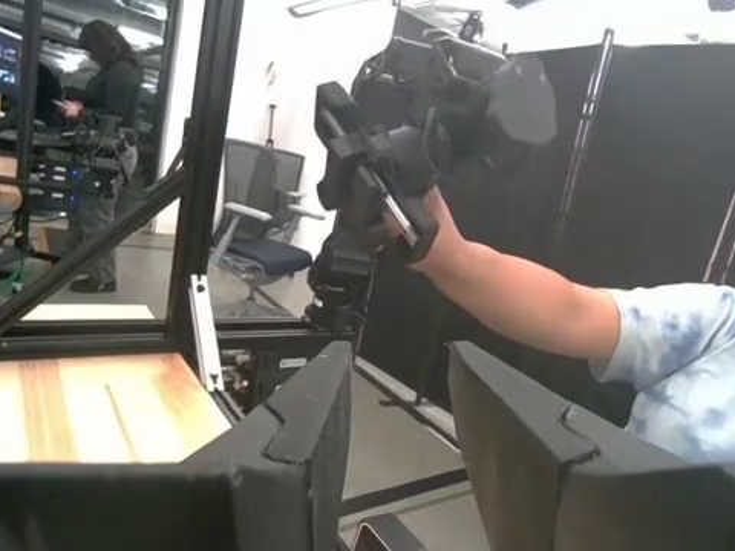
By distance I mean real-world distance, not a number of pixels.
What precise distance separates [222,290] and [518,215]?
6.136ft

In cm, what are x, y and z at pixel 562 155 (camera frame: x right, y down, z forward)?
(73.2, -45.1, 187.2)

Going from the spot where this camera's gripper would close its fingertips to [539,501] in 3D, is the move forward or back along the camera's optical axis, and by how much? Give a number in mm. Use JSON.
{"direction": "back", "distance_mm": 43}

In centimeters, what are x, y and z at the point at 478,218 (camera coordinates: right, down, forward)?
(48.3, -25.1, 217.8)

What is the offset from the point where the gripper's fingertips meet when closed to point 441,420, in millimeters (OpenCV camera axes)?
(341, 664, 2234)

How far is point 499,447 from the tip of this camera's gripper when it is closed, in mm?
34

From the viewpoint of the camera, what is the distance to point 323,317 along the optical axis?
0.778 m

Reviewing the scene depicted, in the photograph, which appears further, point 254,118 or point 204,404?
point 254,118

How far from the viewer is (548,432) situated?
0.219ft

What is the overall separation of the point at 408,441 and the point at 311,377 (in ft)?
7.171

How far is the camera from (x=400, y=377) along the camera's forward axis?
261.6cm

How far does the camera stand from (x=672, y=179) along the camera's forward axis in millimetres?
1589

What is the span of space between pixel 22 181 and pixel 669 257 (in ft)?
7.319

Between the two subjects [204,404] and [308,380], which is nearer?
[308,380]

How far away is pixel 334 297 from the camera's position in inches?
30.61

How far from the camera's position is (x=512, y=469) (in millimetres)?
75

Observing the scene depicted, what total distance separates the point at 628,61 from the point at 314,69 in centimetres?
239.3

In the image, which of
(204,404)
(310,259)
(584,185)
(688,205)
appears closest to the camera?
(204,404)

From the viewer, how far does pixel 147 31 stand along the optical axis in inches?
139.08

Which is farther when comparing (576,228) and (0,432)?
(576,228)

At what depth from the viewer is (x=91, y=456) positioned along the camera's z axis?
41.0 cm

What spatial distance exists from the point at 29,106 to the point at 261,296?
5.288 ft

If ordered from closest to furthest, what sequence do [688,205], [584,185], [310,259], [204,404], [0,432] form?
[0,432]
[204,404]
[688,205]
[584,185]
[310,259]

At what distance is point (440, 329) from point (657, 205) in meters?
1.102

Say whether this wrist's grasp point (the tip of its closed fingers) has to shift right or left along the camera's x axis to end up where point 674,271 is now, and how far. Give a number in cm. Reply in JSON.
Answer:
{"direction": "right", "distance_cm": 96.7}

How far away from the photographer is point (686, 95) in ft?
5.156

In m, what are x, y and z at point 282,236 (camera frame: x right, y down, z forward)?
(-0.531, -0.243, 3.084)
